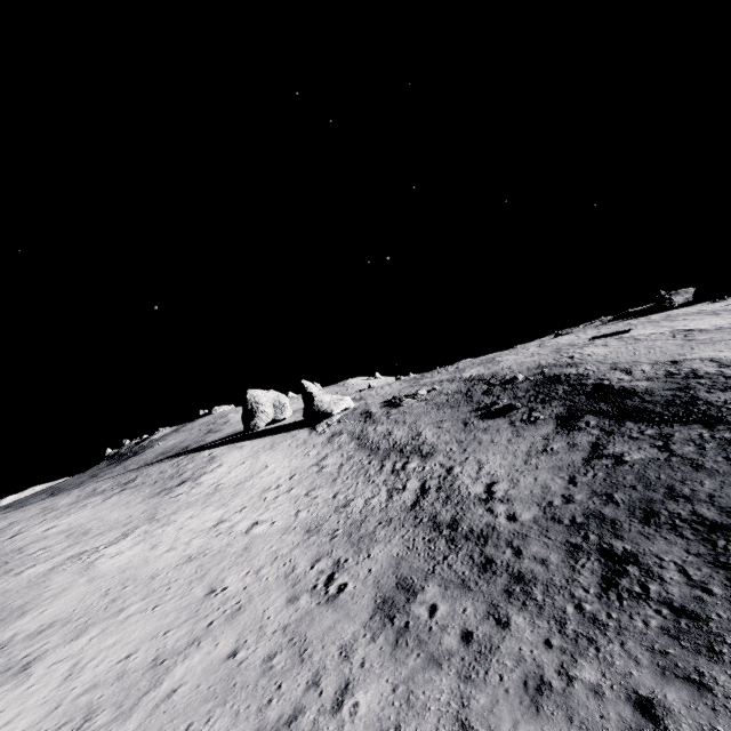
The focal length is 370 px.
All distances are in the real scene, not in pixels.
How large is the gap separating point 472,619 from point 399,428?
90.7 ft

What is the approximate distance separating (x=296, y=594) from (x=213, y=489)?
20.6 metres

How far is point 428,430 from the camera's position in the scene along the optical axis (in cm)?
3512

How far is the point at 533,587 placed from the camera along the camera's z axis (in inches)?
433

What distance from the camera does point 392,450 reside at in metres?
32.8

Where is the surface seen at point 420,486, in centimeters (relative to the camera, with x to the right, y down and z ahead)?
(367, 798, 2422)

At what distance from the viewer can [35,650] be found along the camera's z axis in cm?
1394

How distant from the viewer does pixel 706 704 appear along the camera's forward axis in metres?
6.19

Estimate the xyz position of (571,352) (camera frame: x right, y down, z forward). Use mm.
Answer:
(24731, -1576, 43844)

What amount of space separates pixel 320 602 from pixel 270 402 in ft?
150

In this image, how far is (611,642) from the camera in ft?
26.6

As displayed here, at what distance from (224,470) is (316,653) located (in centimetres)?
2990

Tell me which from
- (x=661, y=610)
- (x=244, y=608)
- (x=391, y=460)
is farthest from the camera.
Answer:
(x=391, y=460)

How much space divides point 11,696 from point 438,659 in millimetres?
13516

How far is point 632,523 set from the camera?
12641 mm

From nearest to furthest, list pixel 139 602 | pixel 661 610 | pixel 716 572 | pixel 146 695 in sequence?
1. pixel 661 610
2. pixel 716 572
3. pixel 146 695
4. pixel 139 602

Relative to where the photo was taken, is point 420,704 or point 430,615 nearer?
point 420,704

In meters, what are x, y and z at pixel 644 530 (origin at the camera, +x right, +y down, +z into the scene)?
(9.17, 5.42, 12.00)

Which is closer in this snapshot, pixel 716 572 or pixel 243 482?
pixel 716 572

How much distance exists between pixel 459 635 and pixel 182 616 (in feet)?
37.6

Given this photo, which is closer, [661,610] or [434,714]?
[434,714]

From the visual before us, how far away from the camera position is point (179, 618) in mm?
14633

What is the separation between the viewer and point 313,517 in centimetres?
2344
